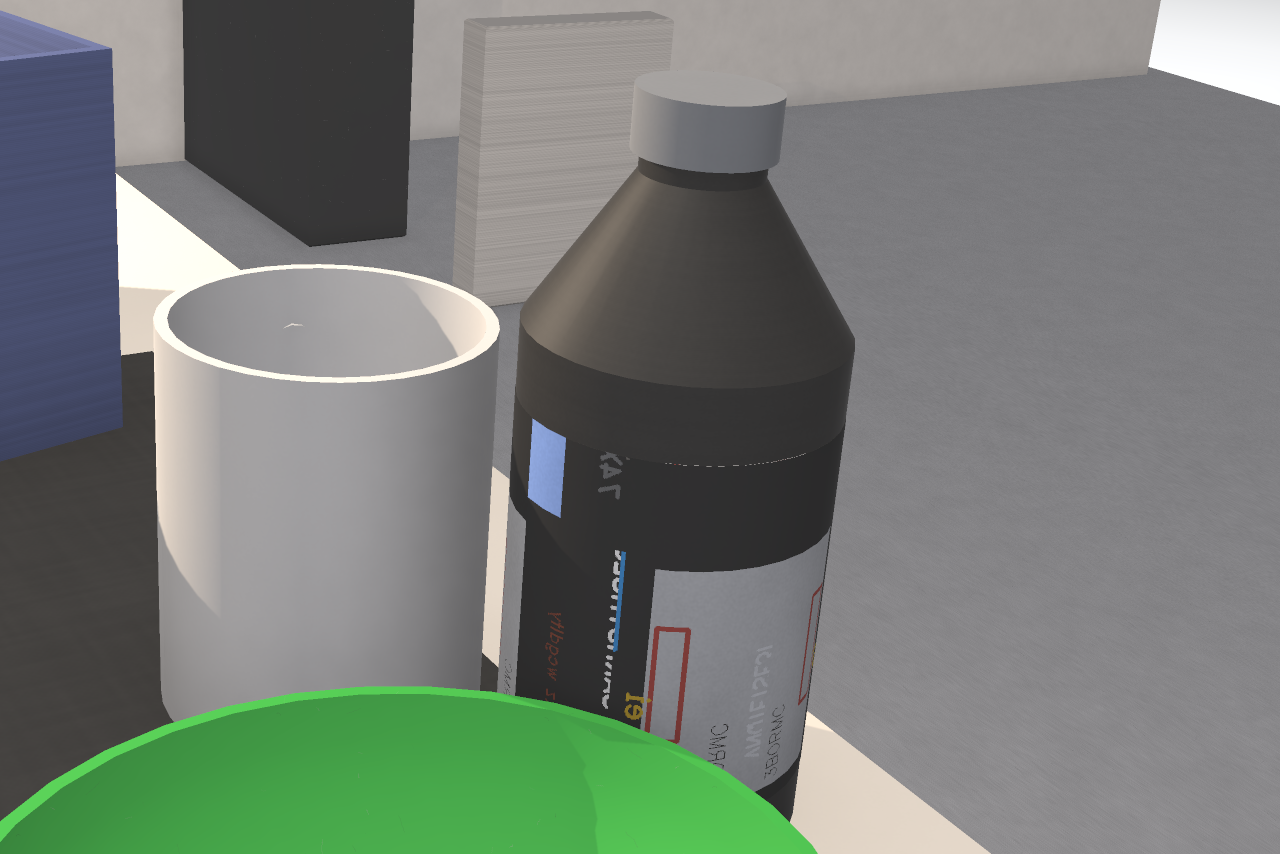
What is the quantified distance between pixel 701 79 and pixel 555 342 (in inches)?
2.38

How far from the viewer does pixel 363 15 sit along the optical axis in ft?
10.963

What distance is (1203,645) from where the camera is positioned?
91.04 inches

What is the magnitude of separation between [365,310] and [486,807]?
137mm

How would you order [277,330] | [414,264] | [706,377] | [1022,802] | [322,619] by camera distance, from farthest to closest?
[414,264]
[1022,802]
[277,330]
[322,619]
[706,377]

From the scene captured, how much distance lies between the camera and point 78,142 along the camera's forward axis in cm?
54.8

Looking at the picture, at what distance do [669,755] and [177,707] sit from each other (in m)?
0.130

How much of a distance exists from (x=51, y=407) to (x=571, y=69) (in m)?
2.639

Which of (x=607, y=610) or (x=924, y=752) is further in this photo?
(x=924, y=752)

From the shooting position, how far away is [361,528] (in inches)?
15.99

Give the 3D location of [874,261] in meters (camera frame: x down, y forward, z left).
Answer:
(-0.322, 3.657, -0.456)

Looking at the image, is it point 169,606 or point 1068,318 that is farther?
point 1068,318

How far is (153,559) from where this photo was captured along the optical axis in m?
0.514

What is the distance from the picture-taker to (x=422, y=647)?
16.81 inches

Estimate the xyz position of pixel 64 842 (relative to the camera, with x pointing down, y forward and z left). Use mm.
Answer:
(76, 345, 106)

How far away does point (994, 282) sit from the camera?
359.6cm

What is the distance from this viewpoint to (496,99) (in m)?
3.082
